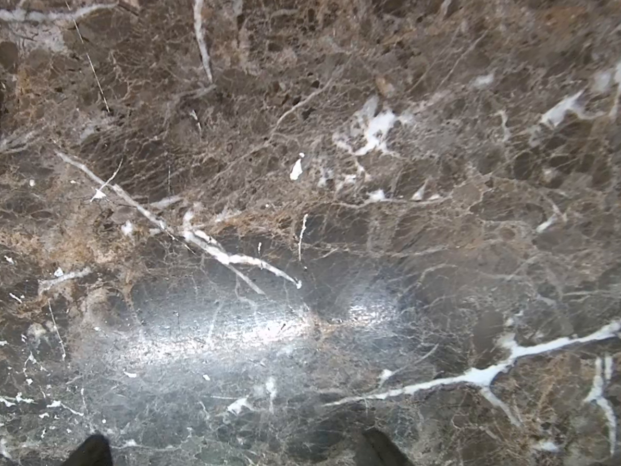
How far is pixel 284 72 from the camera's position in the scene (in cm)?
19.7

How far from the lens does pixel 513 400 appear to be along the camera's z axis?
0.832 ft

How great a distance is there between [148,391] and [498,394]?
0.779 ft

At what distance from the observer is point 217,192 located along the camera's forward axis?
0.208m

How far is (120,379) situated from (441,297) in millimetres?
225

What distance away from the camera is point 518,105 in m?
0.212

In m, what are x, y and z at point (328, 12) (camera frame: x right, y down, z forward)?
(0.007, -0.106, 0.193)

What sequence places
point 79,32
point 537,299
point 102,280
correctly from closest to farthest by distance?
point 79,32, point 102,280, point 537,299

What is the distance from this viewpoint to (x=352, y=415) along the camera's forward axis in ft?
0.820

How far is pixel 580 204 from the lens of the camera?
0.742 ft

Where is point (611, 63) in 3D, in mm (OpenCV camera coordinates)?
(142, -76, 211)

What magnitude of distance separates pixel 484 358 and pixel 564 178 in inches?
4.21

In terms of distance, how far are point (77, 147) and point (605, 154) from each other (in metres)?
0.293

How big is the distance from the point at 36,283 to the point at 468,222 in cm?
28.1

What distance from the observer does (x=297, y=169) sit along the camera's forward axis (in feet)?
0.686

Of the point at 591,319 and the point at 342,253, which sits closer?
the point at 342,253

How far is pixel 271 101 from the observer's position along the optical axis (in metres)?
0.200

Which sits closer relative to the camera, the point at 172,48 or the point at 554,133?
the point at 172,48

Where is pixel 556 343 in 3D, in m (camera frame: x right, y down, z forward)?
(0.144, 0.064, 0.246)

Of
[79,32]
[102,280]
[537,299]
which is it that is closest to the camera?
[79,32]

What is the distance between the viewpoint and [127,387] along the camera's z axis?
0.766 ft

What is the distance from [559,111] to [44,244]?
30.9 centimetres

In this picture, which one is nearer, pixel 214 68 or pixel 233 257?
pixel 214 68
